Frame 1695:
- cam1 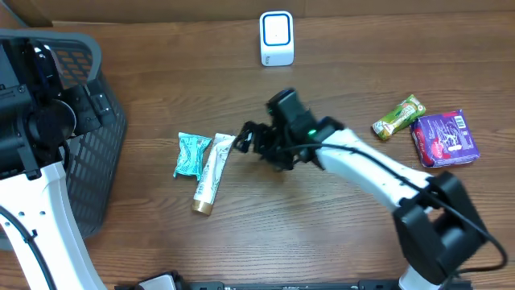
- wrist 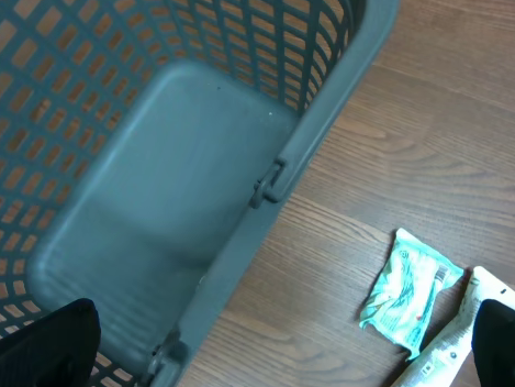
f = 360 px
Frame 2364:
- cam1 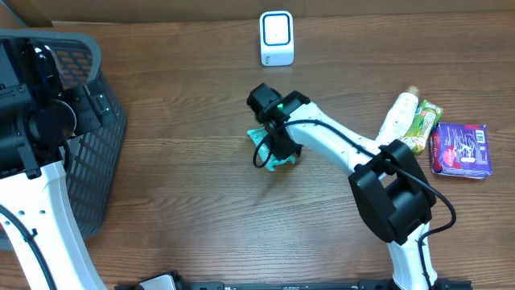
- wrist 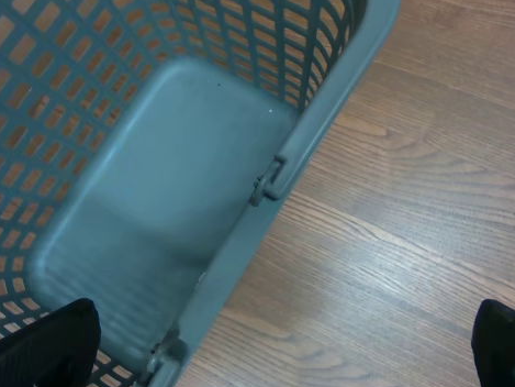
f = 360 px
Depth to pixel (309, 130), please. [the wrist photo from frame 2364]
About 179 millimetres from the camera.
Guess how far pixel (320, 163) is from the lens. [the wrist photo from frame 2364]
Its depth is about 462 millimetres.
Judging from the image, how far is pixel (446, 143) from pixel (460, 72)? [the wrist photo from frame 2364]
It comes to 104 millimetres.
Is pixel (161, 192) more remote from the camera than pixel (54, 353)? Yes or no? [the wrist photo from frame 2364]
Yes
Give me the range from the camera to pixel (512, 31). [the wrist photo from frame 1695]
Around 463 millimetres.
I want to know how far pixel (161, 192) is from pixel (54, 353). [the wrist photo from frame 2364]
393 millimetres or so.
